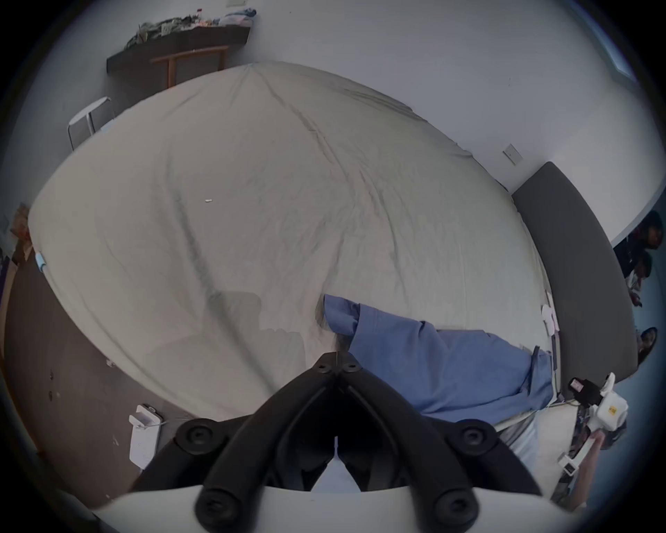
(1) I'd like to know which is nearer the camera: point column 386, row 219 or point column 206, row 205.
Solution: point column 206, row 205
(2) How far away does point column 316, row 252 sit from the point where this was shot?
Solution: 22.5 cm
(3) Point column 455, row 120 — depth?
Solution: 89.9 cm
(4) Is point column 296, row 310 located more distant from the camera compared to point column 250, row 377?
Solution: yes
